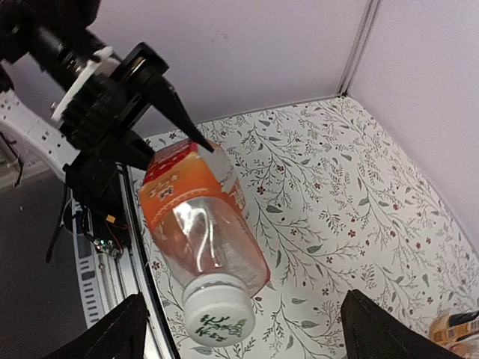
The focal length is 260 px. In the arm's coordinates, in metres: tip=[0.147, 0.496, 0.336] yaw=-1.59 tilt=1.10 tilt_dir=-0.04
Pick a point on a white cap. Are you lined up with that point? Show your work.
White cap: pixel (218, 310)
Where the gripper would land if it went straight down: (244, 308)
Gap right in the image ≈ -0.010 m
Gap up in the image ≈ -0.001 m
Image right, in the arm's axes = (cos(yaw), sin(yaw)) = (cos(-1.59), sin(-1.59)) = (-0.019, -1.000)
Image up, in the arm's axes = (-sin(yaw), cos(yaw)) = (1.000, -0.019)
Move = gap right · image right + gap up · image up = -0.010 · (-0.019, -1.000) + (-0.001) · (1.000, -0.019) = (-0.001, 0.010) m
Goal = tip + move = (0.147, 0.496) + (-0.001, 0.010) = (0.146, 0.506) m
Distance to move = √((-0.001)² + 0.010²) = 0.010 m
Lined up (within 0.02 m)? 0.010 < 0.02, so yes
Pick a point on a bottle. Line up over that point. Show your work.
Bottle: pixel (191, 198)
Where the gripper would land if it went straight down: (244, 308)
Gap right in the image ≈ -0.025 m
Gap up in the image ≈ 0.055 m
Image right, in the arm's axes = (cos(yaw), sin(yaw)) = (cos(-1.59), sin(-1.59)) = (-0.019, -1.000)
Image up, in the arm's axes = (-sin(yaw), cos(yaw)) = (1.000, -0.019)
Move = gap right · image right + gap up · image up = -0.025 · (-0.019, -1.000) + 0.055 · (1.000, -0.019) = (0.055, 0.024) m
Goal = tip + move = (0.147, 0.496) + (0.055, 0.024) = (0.202, 0.520) m
Distance to move = √(0.055² + 0.024²) = 0.060 m
Lined up before the move (within 0.02 m)? 0.060 ≥ 0.02, so no
